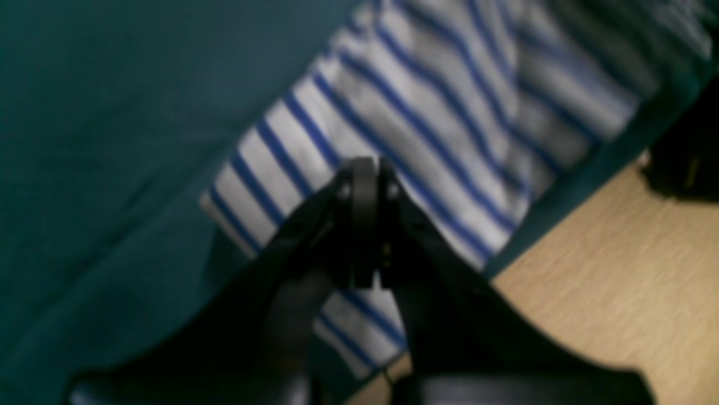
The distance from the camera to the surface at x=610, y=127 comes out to 17.9 centimetres.
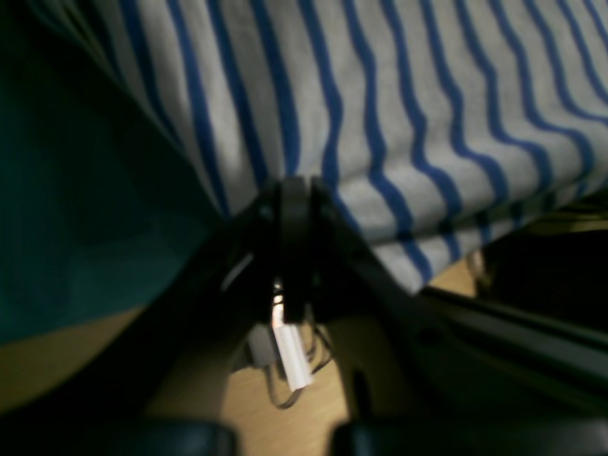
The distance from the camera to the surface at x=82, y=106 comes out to 14.5 centimetres.
